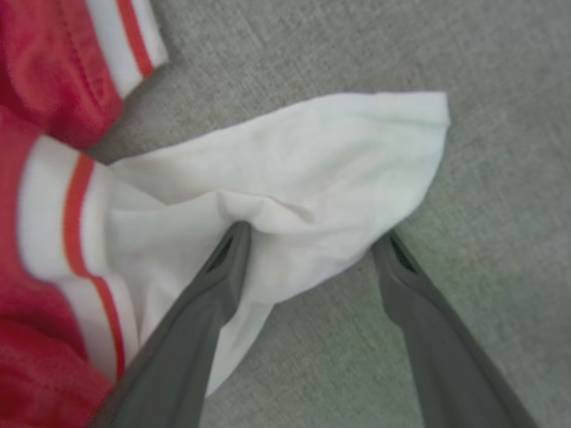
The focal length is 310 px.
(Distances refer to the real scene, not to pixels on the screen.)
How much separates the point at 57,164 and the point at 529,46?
12.4 cm

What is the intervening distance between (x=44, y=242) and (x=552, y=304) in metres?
0.153

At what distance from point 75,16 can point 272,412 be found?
0.135 metres

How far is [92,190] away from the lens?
3.24 inches

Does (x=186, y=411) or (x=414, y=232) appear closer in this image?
(x=186, y=411)

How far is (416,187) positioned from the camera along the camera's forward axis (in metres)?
0.081

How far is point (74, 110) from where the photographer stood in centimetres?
8.1

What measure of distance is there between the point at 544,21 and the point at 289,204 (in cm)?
8.1

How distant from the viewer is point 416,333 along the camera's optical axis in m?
0.069

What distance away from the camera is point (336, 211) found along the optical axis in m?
0.087

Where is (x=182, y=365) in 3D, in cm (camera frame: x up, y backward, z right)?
(-3.2, -6.5, -2.2)

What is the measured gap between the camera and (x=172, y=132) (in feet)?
0.285

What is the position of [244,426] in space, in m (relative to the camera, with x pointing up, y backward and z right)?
(-0.082, -0.116, -0.016)

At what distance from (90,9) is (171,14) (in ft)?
0.062

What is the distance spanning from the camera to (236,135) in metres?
0.085

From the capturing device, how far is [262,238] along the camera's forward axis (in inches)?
3.80

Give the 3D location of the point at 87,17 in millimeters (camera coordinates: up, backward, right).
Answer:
(48, -74, -48)

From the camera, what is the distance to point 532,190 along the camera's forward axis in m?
0.081

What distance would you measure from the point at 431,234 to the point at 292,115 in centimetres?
5.2
